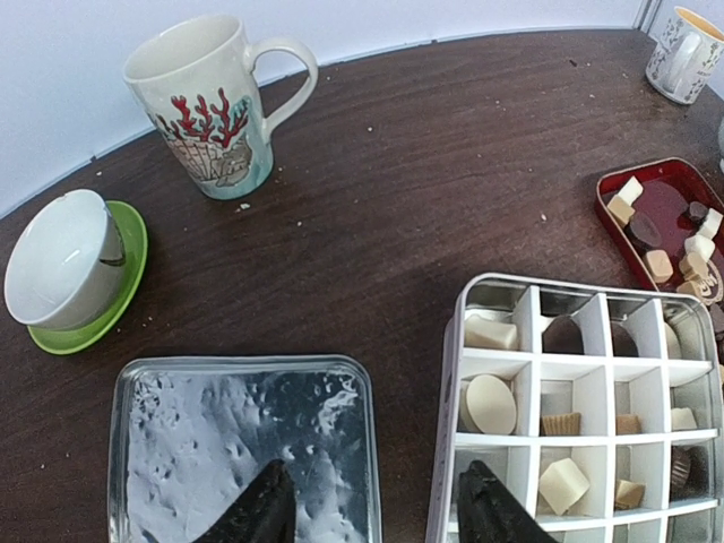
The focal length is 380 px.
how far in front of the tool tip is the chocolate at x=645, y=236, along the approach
Measured along the approach axis, the fingertips are short of the chocolate at x=645, y=236 by 19 cm.
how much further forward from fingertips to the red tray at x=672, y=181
The fingertips would come level with the red tray at x=672, y=181 after a forward move of 26 cm.
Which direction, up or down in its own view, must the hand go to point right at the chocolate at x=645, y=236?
To point right at the chocolate at x=645, y=236, the image-frame shift for the gripper is up.
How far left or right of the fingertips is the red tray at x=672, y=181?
The left-right offset of the red tray at x=672, y=181 with respect to the end effector is 31 cm right.
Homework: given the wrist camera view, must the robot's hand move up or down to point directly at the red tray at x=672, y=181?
Pointing the TCP at the red tray at x=672, y=181 means moving it in the image up.
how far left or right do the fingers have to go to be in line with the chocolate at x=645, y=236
The sideways correction needed to align the end effector with the chocolate at x=645, y=236 is 22 cm right.
